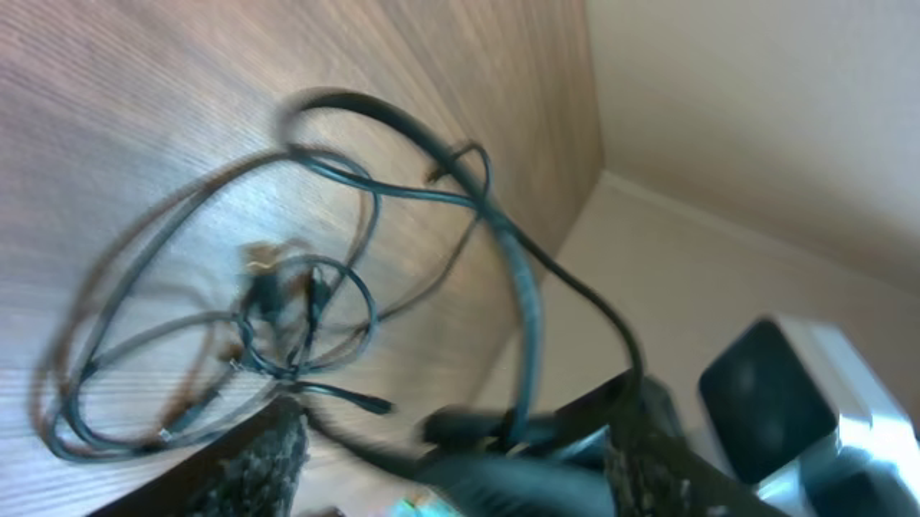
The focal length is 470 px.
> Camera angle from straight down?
roughly 66 deg
